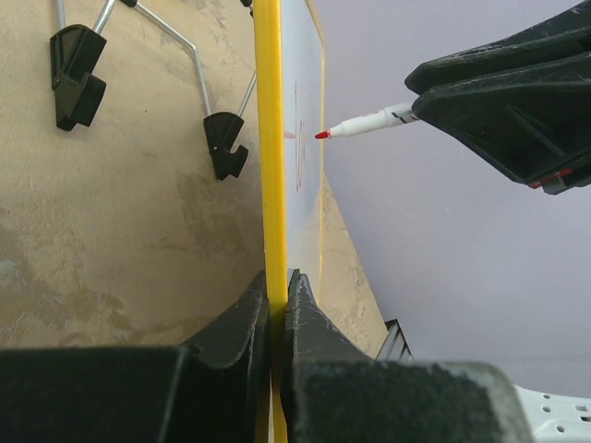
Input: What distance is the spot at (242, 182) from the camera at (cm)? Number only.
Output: 39.7
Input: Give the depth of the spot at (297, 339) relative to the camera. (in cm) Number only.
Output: 7.9
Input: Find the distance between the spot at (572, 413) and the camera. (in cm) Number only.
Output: 32.4
